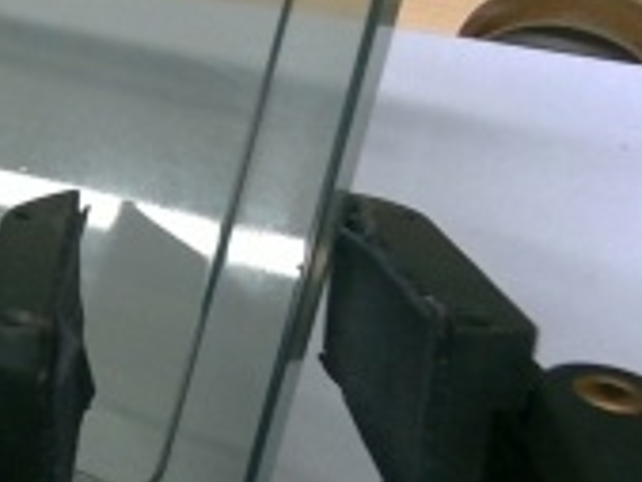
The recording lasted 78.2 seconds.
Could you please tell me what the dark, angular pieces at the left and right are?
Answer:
The gripper's fingers
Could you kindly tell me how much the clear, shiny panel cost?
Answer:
I can't tell from the photo
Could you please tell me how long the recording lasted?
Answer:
The recording lasted 78.2 seconds.
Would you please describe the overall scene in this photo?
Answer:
Two dark gripper fingers are seen close up, with a clear, shiny, glass-like panel between them. Behind is a pale surface, with part of a brown rounded object at the top right. A black cylindrical part with a brass-coloured hole is at the lower right.
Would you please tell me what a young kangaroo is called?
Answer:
A young kangaroo is called a joey.
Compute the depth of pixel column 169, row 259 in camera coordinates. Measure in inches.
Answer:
6.0 inches, roughly.
